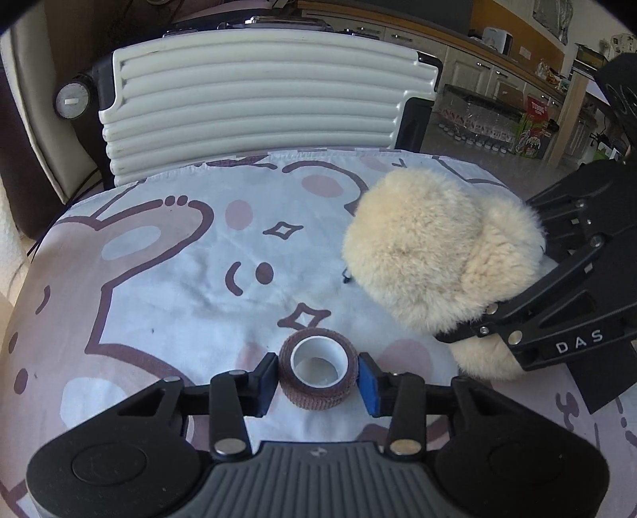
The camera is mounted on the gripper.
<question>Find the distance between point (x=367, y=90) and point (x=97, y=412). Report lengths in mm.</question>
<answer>A straight line from point (x=367, y=90) to point (x=97, y=412) would be 451 mm long.</answer>
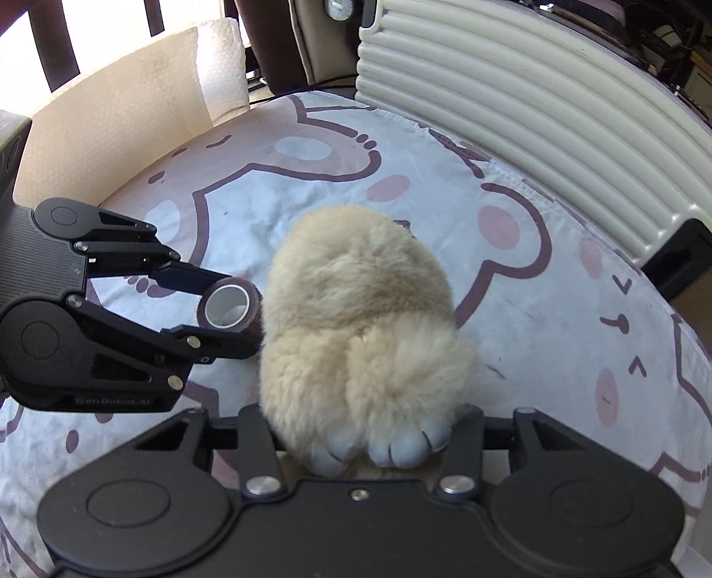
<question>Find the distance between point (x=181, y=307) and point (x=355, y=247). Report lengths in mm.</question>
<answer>A straight line from point (x=181, y=307) to point (x=355, y=247) would be 177 mm long.</answer>
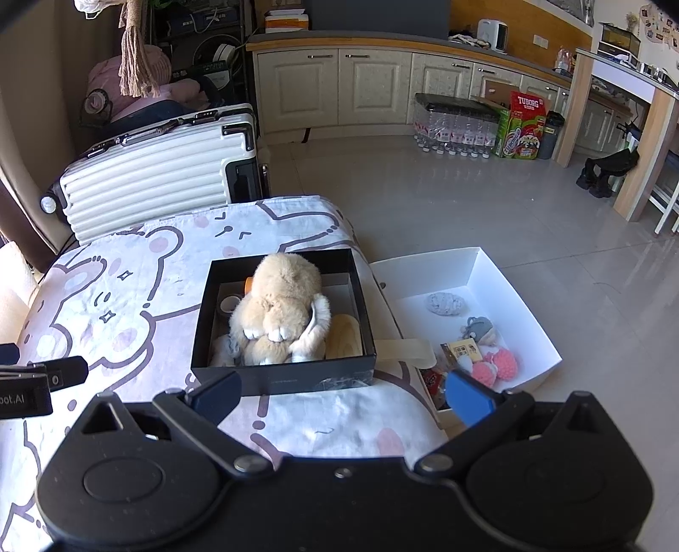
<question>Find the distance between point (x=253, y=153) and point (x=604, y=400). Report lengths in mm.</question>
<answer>A straight line from point (x=253, y=153) to point (x=604, y=400) would be 917 mm long.</answer>
